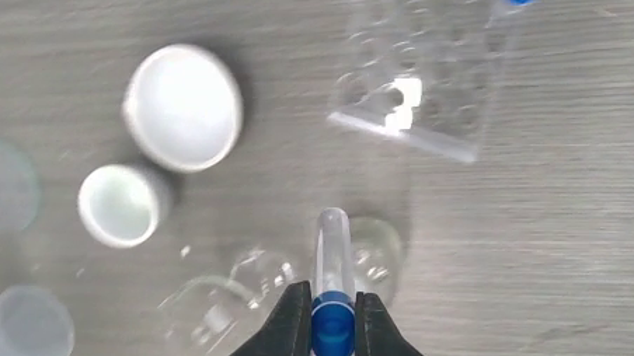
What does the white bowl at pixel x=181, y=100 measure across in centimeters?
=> About 6.5 cm.
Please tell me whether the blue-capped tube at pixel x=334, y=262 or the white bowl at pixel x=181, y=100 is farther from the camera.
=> The white bowl.
